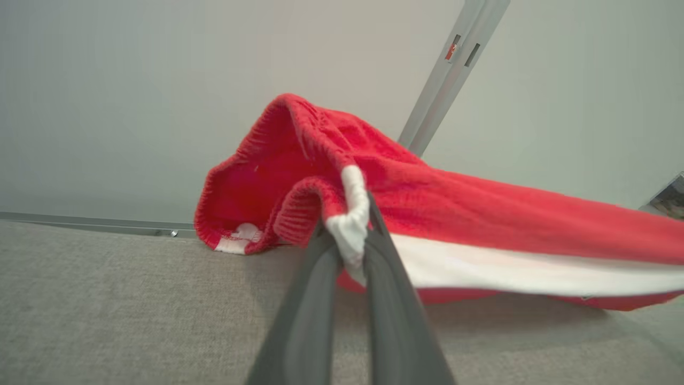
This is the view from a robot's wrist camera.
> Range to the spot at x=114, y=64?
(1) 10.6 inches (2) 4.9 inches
(1) 10.6 inches
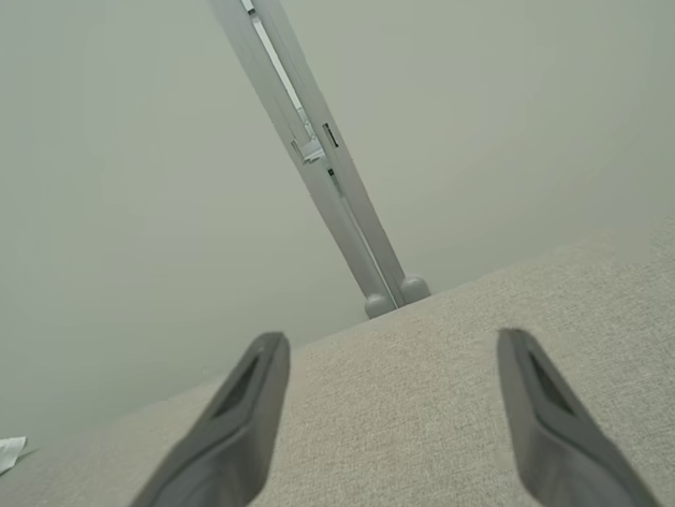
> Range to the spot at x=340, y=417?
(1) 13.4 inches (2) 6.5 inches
(1) 13.4 inches
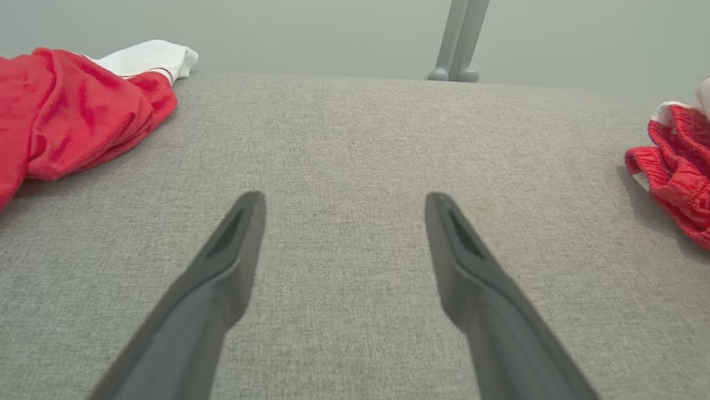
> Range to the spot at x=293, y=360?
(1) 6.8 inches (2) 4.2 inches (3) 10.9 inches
(1) 6.8 inches
